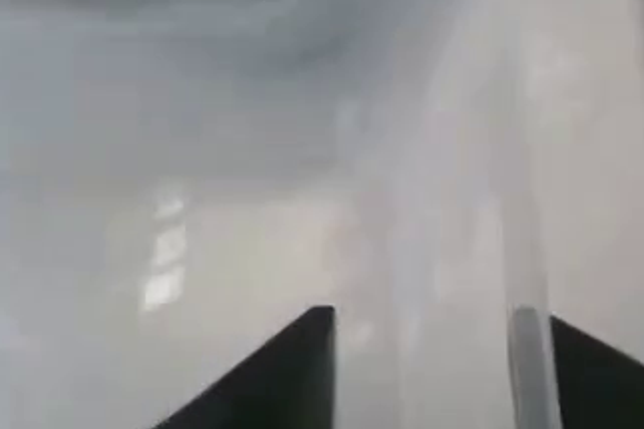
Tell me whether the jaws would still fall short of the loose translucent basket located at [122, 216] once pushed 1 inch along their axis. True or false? true
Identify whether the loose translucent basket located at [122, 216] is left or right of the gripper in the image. left
